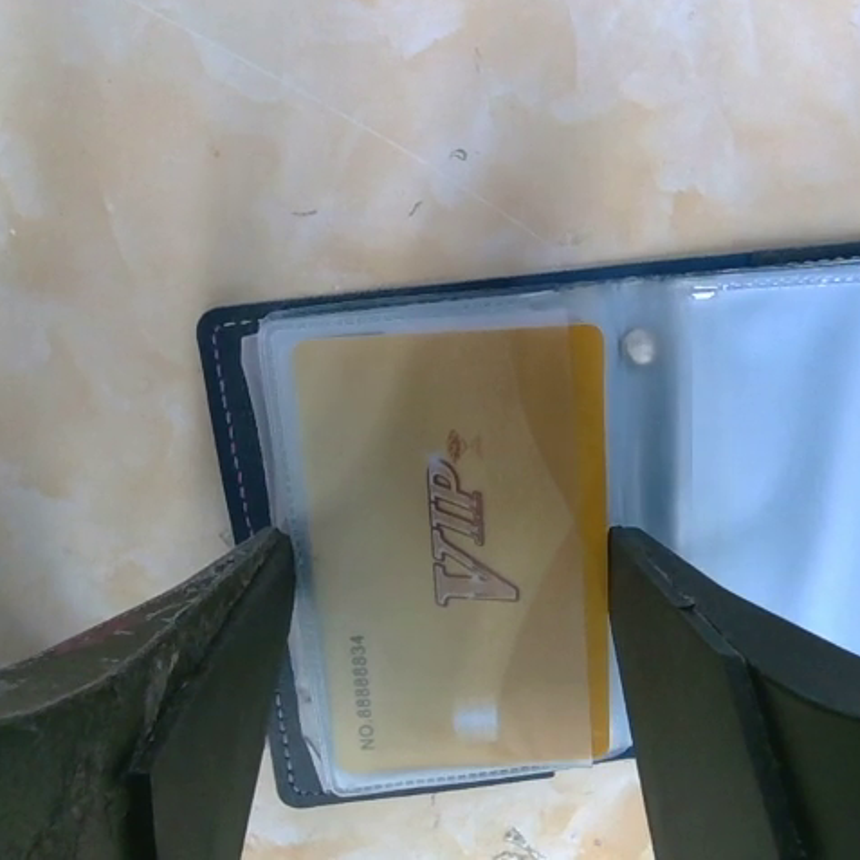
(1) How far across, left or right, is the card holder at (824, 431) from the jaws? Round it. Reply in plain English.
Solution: Best guess: 7 cm right.
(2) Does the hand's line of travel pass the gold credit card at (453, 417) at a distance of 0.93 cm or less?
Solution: no
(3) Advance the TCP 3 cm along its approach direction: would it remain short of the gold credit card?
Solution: no
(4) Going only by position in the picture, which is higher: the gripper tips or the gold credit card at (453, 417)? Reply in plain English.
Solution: In the picture, the gold credit card at (453, 417) appears higher than the gripper tips.
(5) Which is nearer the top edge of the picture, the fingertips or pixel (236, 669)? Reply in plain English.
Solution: The fingertips are nearer the top of the picture than pixel (236, 669).
